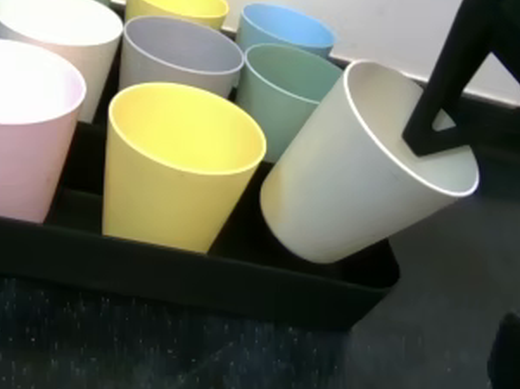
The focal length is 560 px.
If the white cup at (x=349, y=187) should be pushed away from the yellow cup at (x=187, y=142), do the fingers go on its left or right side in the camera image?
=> left
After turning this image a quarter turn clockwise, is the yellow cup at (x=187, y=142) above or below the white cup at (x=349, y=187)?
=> above
